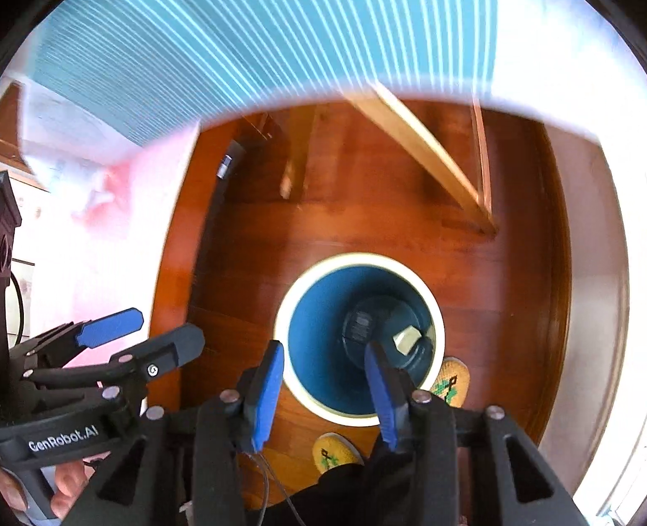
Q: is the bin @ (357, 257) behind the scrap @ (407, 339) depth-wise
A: No.
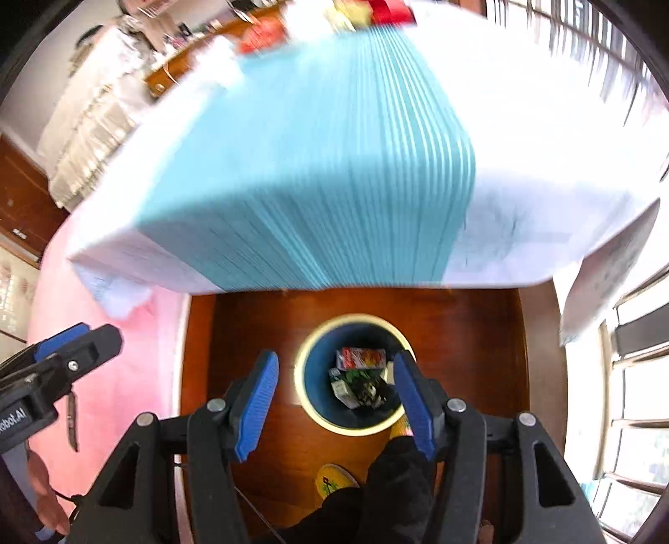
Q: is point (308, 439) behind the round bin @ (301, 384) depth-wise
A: Yes.
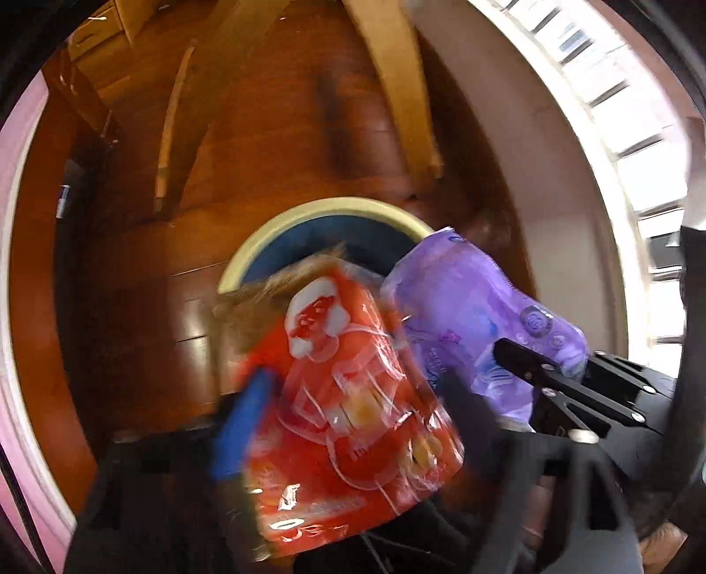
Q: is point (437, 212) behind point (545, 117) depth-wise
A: Yes.
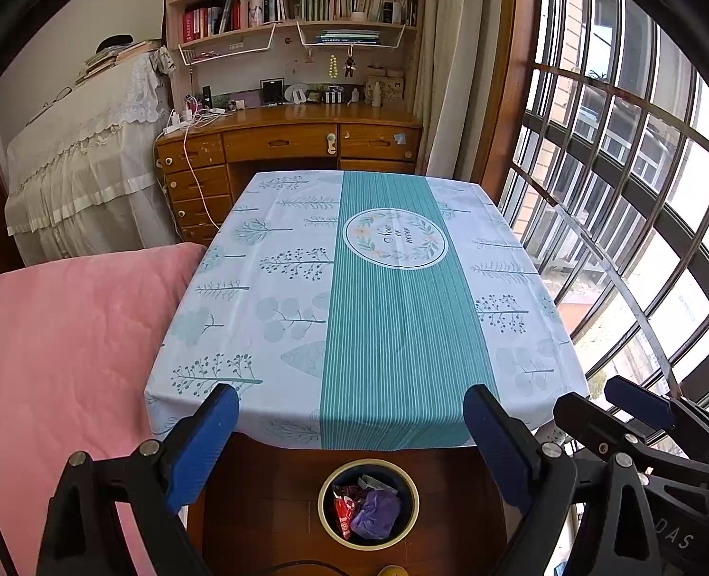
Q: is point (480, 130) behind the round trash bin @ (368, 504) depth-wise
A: Yes.
